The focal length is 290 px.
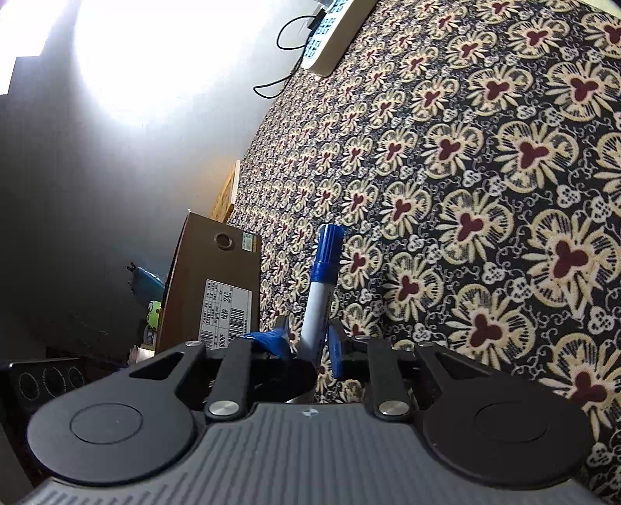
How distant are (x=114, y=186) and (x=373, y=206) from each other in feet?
2.911

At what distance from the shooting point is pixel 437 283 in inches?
5.38

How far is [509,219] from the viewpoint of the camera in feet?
0.350

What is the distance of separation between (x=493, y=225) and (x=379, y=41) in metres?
0.251

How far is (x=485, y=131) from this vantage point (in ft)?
0.406

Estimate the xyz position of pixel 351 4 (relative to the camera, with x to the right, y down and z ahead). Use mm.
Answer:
(51, -320, 269)

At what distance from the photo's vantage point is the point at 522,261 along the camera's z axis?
97 millimetres

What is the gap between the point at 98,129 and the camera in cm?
59.1

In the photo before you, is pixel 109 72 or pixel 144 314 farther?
pixel 144 314

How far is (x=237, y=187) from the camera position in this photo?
68.4cm

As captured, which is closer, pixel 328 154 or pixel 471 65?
pixel 471 65

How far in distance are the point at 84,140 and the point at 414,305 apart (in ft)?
3.026

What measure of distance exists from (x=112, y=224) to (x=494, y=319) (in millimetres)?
1118

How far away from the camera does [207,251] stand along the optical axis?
347 millimetres

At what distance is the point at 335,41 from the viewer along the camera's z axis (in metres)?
0.305

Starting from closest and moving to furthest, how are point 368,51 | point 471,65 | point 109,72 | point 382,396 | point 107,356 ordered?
point 382,396
point 471,65
point 368,51
point 109,72
point 107,356

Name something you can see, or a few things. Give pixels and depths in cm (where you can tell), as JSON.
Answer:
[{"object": "white power strip", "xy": [330, 42], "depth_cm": 30.6}, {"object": "green toy", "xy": [155, 310]}, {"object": "brown cardboard shoe box", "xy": [217, 287], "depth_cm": 33.0}]

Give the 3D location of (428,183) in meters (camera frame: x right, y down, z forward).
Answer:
(0.068, -0.041, 0.156)
